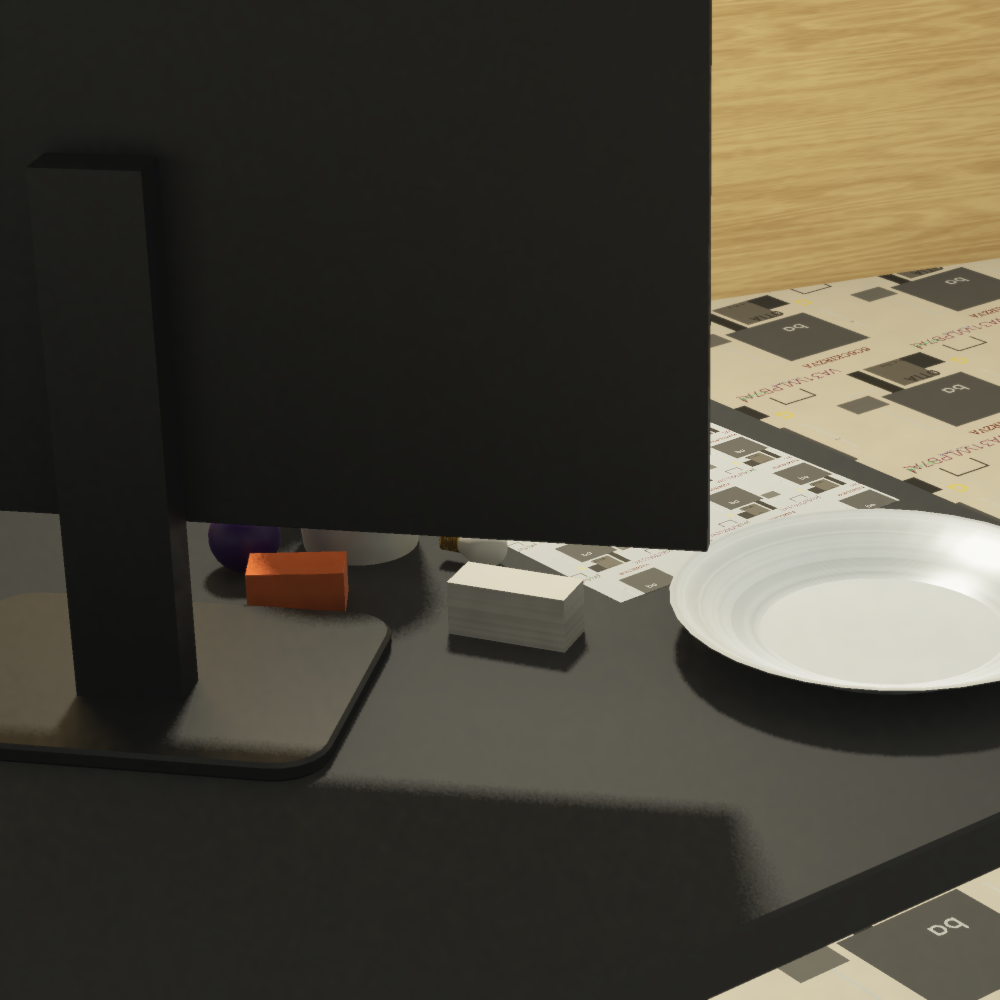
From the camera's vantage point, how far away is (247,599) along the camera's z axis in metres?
1.47

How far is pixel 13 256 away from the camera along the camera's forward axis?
51.67 inches

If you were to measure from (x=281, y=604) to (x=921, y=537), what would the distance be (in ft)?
1.14

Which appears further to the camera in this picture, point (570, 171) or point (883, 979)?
point (883, 979)

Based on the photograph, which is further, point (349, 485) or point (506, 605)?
point (506, 605)

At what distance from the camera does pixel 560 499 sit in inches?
51.38

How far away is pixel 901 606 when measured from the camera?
1453 mm

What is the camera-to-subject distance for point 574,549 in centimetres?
154.1

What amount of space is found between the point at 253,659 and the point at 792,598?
288 millimetres

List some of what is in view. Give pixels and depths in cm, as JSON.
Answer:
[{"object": "block", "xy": [298, 580], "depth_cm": 146.6}]

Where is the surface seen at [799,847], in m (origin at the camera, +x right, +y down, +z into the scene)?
(0.134, 0.155, 1.236)

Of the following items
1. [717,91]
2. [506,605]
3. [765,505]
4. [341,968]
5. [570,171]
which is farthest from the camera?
[717,91]

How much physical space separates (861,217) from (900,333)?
27.4 cm

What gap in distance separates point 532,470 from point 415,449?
0.186 ft

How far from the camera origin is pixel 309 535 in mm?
1535

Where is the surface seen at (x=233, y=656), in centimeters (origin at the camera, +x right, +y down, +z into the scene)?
(-13.5, 7.9, 140.6)

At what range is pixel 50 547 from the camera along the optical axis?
1.56 m

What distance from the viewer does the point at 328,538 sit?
5.002 ft
